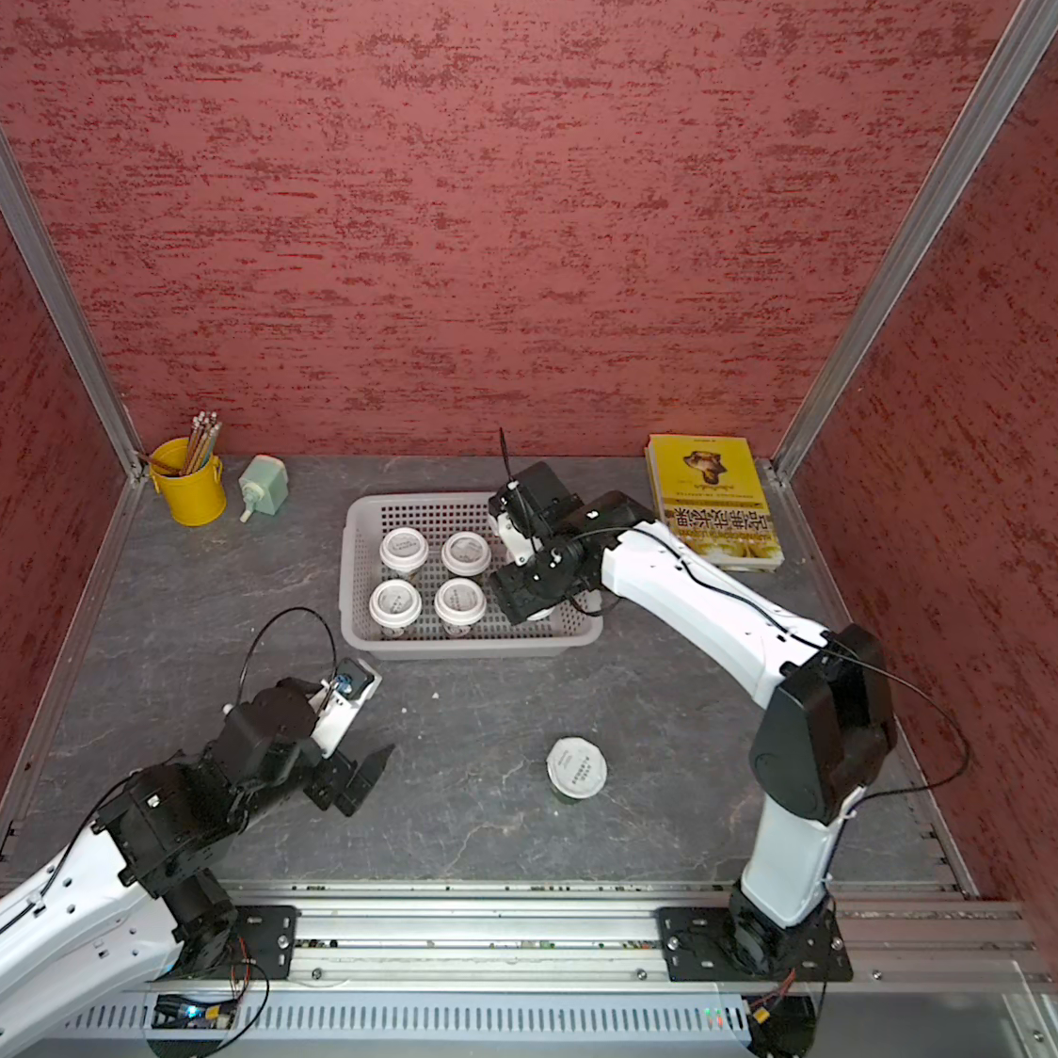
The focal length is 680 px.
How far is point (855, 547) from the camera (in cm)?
107.7
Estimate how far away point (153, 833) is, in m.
0.513
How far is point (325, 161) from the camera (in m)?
0.861
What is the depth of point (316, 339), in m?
1.066
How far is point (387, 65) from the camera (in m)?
0.777
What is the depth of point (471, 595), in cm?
95.5
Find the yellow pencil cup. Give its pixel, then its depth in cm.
(196, 498), 110.5 cm
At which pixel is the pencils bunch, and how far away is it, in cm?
(203, 432), 104.2 cm
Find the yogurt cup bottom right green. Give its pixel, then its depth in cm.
(576, 766), 82.3 cm
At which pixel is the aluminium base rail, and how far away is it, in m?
(484, 937), 0.768 m
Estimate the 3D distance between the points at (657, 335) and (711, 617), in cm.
66.2
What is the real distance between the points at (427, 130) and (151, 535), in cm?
74.2
